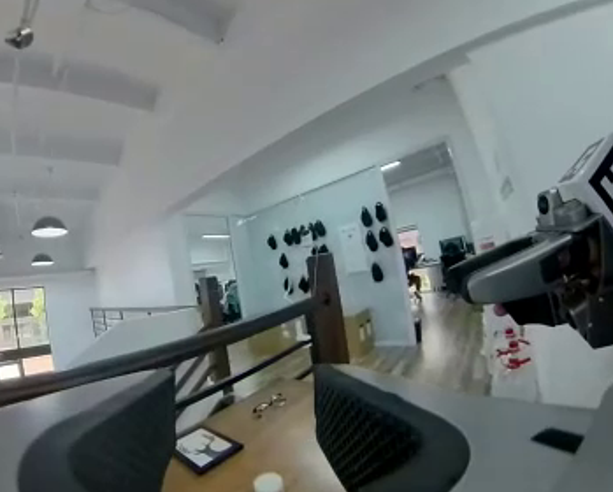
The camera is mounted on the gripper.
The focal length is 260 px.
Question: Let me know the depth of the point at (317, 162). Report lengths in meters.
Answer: 3.912 m

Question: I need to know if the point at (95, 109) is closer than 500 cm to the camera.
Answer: Yes

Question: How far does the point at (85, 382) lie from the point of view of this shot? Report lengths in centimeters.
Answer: 55.0 cm

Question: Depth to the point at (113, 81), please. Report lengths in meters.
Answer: 2.327 m

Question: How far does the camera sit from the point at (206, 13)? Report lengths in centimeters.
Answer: 190.0 cm

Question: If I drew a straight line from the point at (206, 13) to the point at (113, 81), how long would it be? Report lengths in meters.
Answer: 1.474 m

